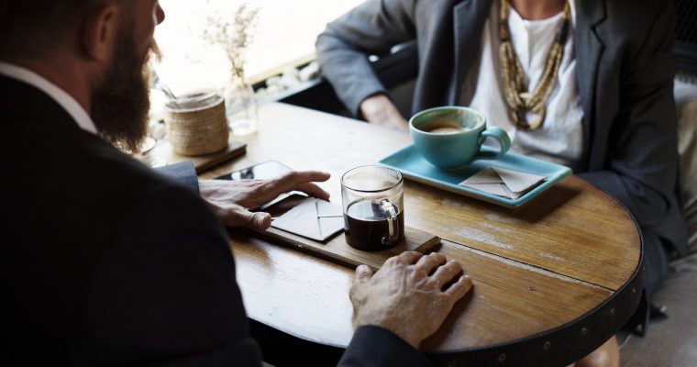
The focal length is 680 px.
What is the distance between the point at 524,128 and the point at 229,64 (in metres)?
0.82

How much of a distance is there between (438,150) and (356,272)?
39 centimetres

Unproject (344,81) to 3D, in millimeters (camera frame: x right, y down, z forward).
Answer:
(-13, -315, 2094)

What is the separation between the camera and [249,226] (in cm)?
118

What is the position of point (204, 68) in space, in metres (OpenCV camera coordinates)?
(-0.45, -0.36, 2.12)

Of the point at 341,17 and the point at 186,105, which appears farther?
the point at 341,17

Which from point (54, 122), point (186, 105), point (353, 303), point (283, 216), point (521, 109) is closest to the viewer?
point (54, 122)

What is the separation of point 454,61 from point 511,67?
192 mm

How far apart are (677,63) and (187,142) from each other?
1.59 metres

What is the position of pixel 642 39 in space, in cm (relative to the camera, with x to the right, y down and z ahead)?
(73, -36, 169)

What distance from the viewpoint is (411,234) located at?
1139mm

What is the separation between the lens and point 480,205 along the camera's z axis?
49.4 inches

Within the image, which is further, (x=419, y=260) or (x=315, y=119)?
(x=315, y=119)

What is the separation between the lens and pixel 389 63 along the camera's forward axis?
2.43 m

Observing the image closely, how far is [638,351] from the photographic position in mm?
1599

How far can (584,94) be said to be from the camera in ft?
5.81

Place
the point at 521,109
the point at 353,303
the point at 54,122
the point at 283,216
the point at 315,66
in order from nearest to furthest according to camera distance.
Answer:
the point at 54,122
the point at 353,303
the point at 283,216
the point at 521,109
the point at 315,66

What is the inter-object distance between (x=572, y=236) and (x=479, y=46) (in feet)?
3.10

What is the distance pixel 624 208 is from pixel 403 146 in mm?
498

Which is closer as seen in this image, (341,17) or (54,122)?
(54,122)

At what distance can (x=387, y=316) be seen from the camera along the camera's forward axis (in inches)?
36.6

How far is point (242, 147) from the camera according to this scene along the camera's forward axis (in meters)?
1.55

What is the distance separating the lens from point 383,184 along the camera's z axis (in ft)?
3.82
